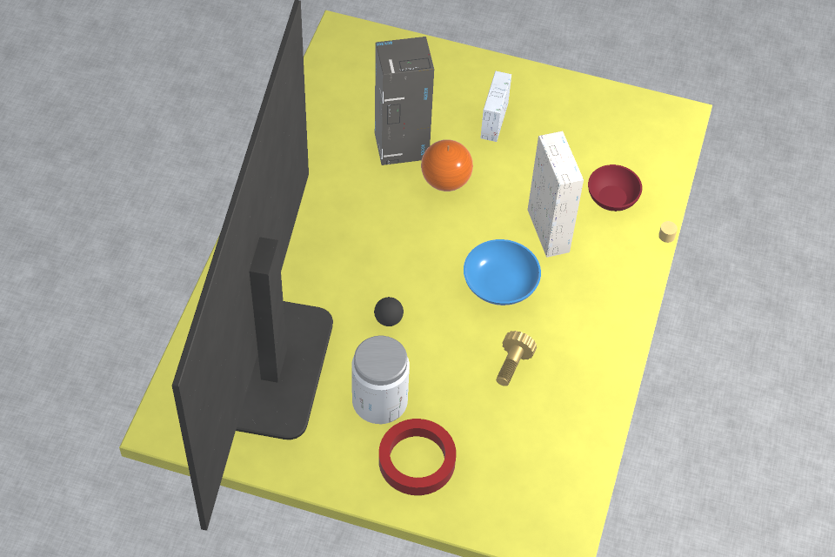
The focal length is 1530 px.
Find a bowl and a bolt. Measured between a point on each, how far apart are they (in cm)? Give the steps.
Bowl: at (502, 271), depth: about 229.0 cm
Bolt: at (516, 352), depth: about 217.6 cm
Difference in the image plane: about 11.6 cm
Depth difference = 229.0 - 217.6 = 11.4 cm
Total distance = sqrt(difference in the image plane^2 + depth difference^2) = sqrt(11.6^2 + 11.4^2) = 16.3 cm
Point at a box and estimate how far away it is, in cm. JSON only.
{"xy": [555, 193], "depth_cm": 219.1}
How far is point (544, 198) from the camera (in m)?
2.25
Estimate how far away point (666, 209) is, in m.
2.37
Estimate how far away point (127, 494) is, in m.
2.88
